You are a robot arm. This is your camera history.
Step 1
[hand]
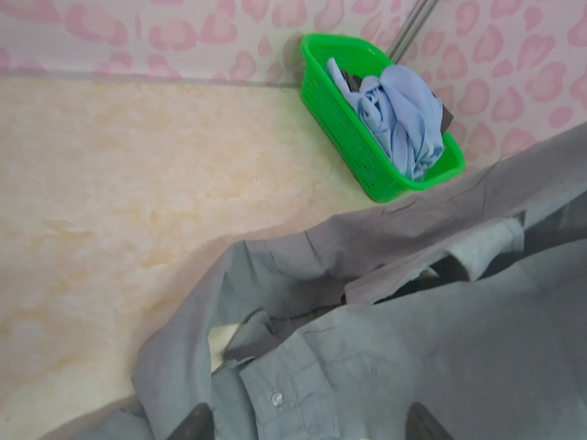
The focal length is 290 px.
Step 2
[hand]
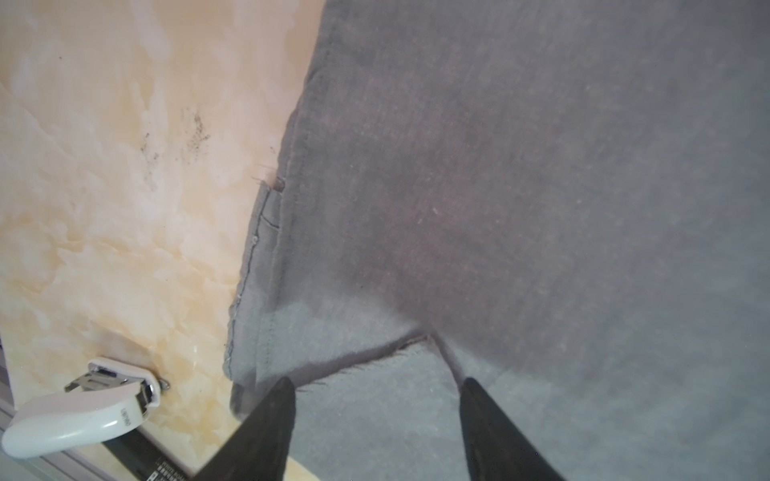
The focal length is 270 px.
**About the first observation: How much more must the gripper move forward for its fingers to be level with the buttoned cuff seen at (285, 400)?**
133 mm

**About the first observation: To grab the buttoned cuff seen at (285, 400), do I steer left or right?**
Left

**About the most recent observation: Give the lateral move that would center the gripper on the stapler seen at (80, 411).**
Left 159 mm

